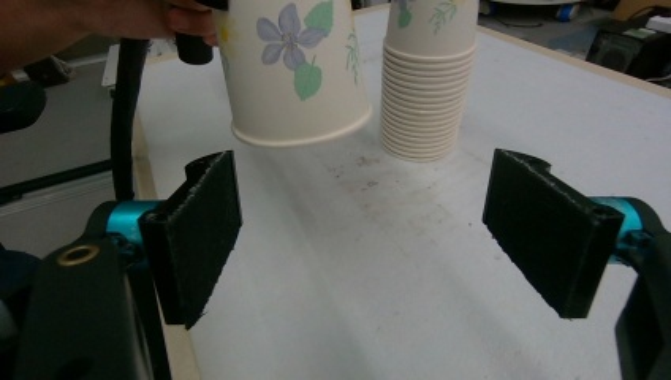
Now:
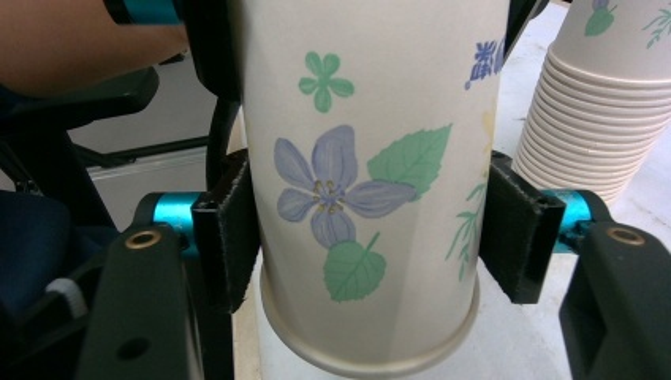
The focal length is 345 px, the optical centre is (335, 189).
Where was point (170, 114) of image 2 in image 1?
[58, 142]
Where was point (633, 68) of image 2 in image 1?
[431, 49]
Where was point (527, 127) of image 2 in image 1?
[382, 103]
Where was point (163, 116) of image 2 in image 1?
[50, 144]
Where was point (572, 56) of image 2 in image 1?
[395, 43]
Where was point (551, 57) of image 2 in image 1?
[385, 47]
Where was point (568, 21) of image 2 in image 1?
[390, 19]
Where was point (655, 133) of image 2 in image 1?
[460, 95]
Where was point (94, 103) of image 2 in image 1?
out of view
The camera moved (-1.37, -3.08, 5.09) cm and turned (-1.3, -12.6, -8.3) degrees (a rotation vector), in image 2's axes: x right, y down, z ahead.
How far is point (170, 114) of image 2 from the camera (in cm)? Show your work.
Match in image 1: (58, 142)
Lens distortion: small
Without the rotation = (58, 142) rotated by (1.3, 12.6, 8.3) degrees = (173, 111)
Parallax in x = 173 - 170 = 3 px, too small to triangulate
Depth by eye ≈ 172.6 cm
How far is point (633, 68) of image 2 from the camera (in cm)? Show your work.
Match in image 1: (431, 49)
Lens distortion: small
Without the rotation = (431, 49) rotated by (1.3, 12.6, 8.3) degrees = (544, 48)
Parallax in x = 544 - 633 = -89 px
Pixels from centre = 544 - 335 = 209 px
Depth = (focal length * move right - pixels from centre * move ahead) / parallax = (345 * (-1.37) - 209 * 5.09) / (-89) = (-472.65 - 1063.81) / (-89) = -1536.46 / (-89) = 17.3 cm
